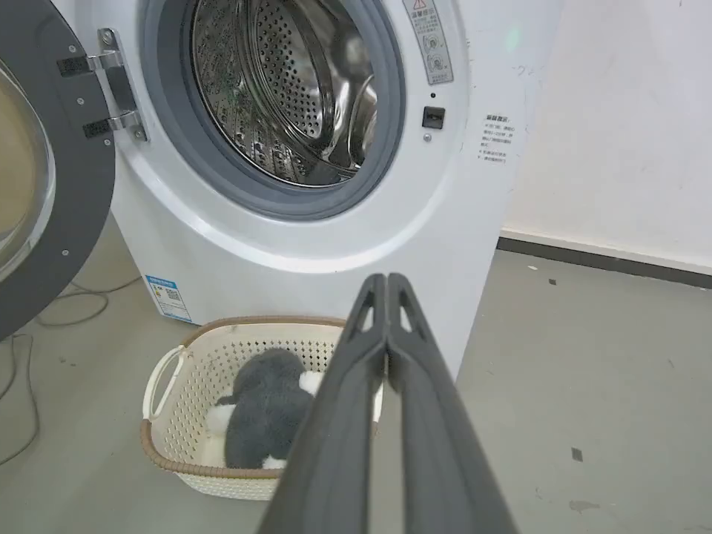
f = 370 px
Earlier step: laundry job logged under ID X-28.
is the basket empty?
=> No, it isn't.
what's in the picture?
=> A gripper points toward a cream basket holding a grey and white plush item, in front of an open white front-loading washing machine on a grey floor.
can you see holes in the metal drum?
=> Yes, the metal drum has small holes in it.
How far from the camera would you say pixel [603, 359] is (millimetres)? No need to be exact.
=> Around 720 millimeters
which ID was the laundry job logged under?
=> The laundry job was logged under ID X-28.
